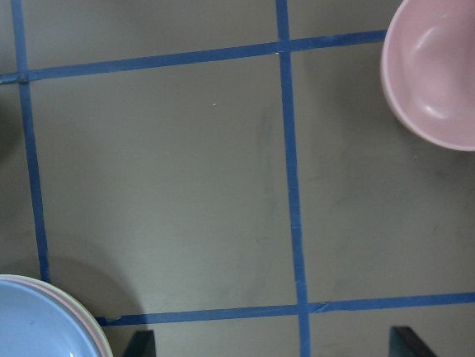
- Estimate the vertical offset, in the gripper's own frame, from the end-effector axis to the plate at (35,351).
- In the end effector's frame, the vertical correction needed to align with the plate at (35,351) is 11.5 cm down.
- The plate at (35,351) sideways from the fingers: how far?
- For the plate at (35,351): 21.4 cm to the left.
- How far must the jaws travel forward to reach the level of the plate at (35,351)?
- About 20.2 cm, forward only.
